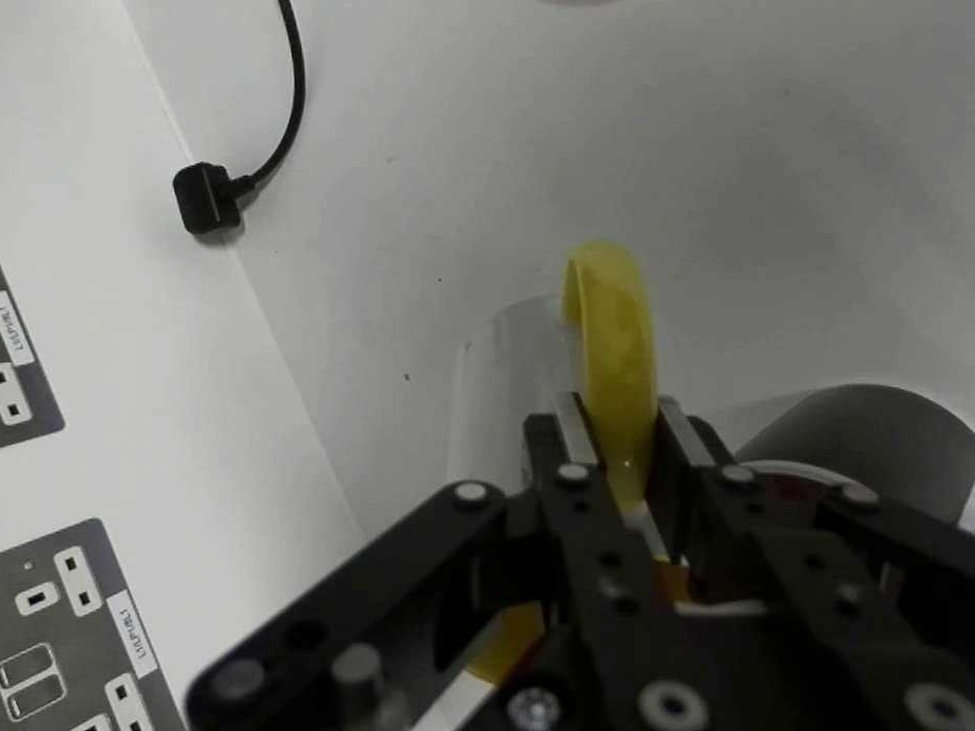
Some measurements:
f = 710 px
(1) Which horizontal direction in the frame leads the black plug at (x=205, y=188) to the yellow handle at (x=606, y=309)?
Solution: right
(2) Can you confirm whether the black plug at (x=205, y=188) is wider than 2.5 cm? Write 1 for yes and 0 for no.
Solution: 1
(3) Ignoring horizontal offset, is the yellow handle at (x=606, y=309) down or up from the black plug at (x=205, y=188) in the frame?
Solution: down
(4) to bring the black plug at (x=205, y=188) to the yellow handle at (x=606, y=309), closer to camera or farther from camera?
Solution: closer
